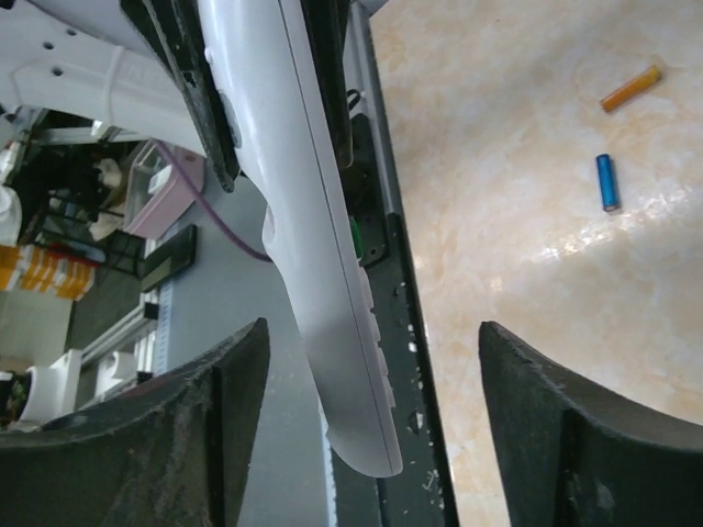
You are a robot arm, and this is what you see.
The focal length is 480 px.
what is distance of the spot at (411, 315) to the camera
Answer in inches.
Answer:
17 inches
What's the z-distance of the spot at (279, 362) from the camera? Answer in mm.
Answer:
556 millimeters
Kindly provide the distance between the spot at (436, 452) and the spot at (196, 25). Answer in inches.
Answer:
14 inches
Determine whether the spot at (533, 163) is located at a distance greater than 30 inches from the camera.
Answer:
no
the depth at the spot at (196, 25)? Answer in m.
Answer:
0.10 meters
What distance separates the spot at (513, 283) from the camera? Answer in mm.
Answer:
373 millimeters
